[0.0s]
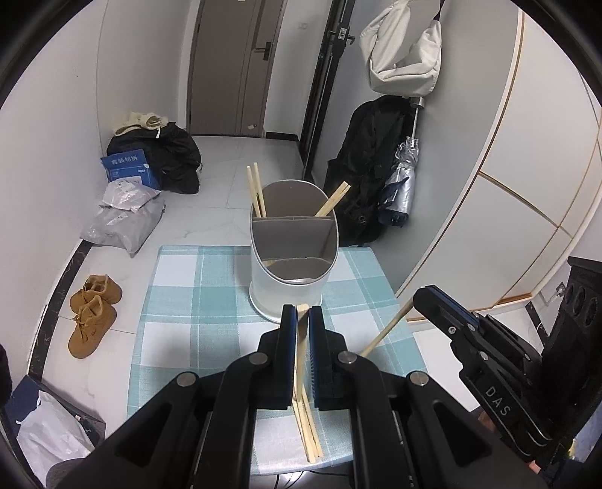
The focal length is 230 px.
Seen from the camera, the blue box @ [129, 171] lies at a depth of 937 millimeters.
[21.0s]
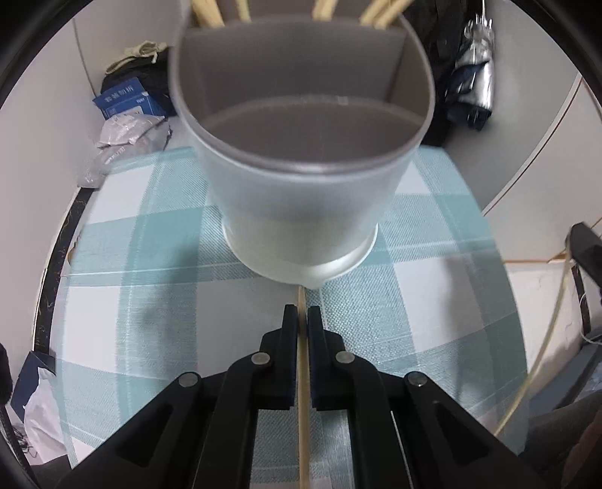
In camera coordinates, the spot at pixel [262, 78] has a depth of 90 millimeters.
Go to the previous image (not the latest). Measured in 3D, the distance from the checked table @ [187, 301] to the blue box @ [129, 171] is 1094 millimeters.
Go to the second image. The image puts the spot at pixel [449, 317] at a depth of 156 millimeters.
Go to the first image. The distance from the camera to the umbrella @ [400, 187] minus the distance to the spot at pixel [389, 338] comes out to 141 millimeters.
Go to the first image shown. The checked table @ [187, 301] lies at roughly 328 millimeters from the camera.
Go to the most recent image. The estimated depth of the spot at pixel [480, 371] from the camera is 133 millimeters.
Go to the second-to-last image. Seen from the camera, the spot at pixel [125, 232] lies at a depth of 794 millimeters.
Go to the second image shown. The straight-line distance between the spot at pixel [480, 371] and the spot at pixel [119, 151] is 1177 millimeters.
